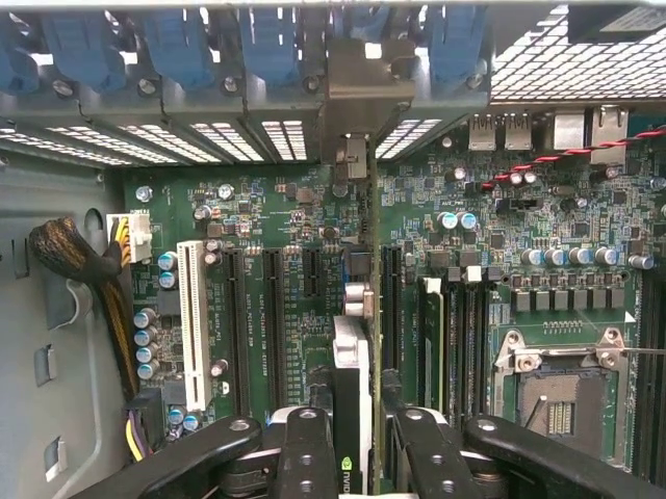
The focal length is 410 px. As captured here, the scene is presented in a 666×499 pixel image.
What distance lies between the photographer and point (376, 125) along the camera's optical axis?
0.125 m

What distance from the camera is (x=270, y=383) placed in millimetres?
221

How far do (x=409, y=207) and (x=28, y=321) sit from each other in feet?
0.569

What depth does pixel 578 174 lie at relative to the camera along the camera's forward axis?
0.217m

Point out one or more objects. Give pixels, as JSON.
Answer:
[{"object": "gpu", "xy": [352, 364]}]

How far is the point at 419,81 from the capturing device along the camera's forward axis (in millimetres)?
103

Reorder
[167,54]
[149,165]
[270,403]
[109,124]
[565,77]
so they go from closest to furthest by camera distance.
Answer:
[167,54] < [109,124] < [565,77] < [149,165] < [270,403]

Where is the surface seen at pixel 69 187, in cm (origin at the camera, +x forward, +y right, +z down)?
(17.5, -11.4, -2.9)

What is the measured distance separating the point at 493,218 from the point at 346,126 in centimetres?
12.6

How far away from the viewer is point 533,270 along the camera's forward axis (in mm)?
220

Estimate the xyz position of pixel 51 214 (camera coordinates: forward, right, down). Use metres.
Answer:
(0.163, -0.113, -0.016)

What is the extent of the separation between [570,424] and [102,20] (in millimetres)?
274

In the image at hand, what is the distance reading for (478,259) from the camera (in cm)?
21.8

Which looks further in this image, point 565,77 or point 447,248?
point 447,248

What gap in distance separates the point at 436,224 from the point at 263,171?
0.094 metres

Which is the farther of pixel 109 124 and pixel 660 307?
pixel 660 307

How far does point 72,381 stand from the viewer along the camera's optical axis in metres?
0.175

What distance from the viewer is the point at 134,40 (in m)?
0.096
